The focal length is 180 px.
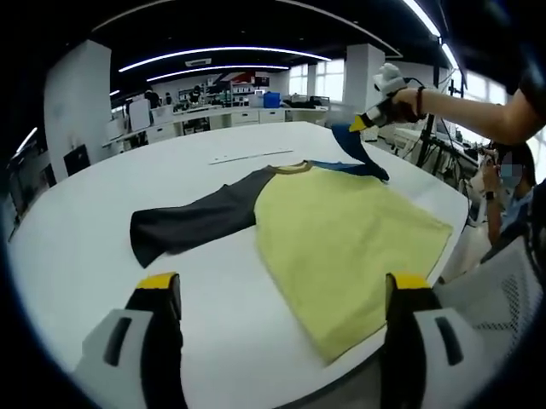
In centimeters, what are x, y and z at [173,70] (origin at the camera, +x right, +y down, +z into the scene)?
(-340.6, -415.0, 380.6)

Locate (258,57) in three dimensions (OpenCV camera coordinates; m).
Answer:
(-0.768, -4.841, 4.622)

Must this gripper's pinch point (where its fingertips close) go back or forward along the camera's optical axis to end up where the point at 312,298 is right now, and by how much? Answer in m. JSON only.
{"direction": "forward", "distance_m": 0.061}

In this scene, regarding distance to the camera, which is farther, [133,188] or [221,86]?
[221,86]

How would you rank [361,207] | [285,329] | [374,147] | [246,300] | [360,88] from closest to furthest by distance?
[285,329] → [246,300] → [361,207] → [374,147] → [360,88]

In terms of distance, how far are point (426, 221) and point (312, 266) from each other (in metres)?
0.28

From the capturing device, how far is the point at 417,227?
10.94 inches

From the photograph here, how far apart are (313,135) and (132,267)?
0.89 metres

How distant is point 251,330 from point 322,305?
84mm

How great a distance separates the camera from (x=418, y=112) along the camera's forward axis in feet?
0.80

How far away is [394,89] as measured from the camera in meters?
0.26

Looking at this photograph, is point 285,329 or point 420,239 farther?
point 420,239

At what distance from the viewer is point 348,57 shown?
3.20 metres

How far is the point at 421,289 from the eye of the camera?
6.7 cm

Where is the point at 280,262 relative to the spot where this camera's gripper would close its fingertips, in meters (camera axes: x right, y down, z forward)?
(0.002, 0.031, 0.107)

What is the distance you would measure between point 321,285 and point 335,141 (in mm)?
715

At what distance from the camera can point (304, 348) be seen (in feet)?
0.44

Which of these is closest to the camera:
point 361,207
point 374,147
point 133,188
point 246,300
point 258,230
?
point 246,300

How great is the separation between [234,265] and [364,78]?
4.58m

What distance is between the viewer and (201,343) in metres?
0.13

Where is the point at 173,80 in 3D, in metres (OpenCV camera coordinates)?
(-3.640, -4.089, 4.272)

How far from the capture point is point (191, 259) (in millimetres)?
229

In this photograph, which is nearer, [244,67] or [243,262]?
[243,262]

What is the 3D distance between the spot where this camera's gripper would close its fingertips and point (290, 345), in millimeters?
97

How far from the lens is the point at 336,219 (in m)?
0.30

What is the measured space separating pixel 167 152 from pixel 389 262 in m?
0.86

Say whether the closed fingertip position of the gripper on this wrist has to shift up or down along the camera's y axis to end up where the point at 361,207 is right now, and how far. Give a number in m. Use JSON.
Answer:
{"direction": "up", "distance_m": 0.037}
